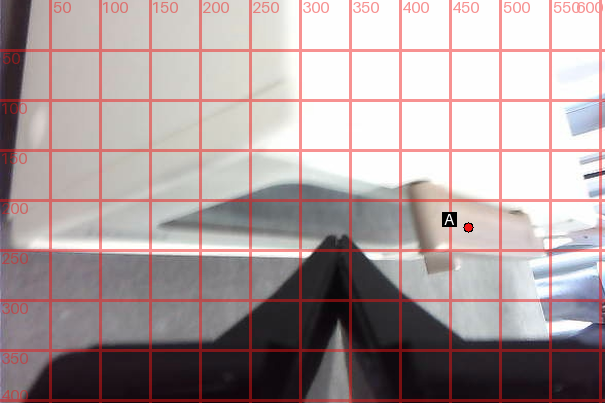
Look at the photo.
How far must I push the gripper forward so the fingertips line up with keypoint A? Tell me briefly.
Something like 2.6 in.
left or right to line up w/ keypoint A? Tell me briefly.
Easy: right.
